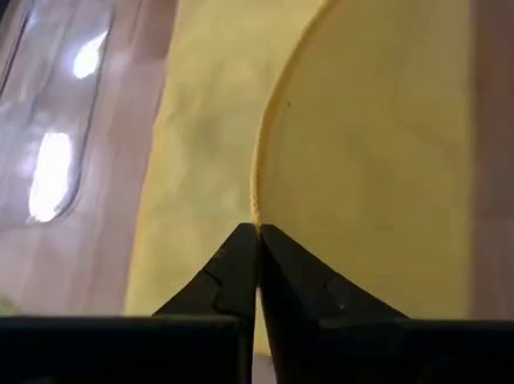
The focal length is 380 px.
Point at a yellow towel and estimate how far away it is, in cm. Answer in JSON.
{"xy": [357, 173], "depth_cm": 16.8}
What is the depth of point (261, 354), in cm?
18.2
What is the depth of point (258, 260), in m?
0.086
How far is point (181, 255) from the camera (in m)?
0.215
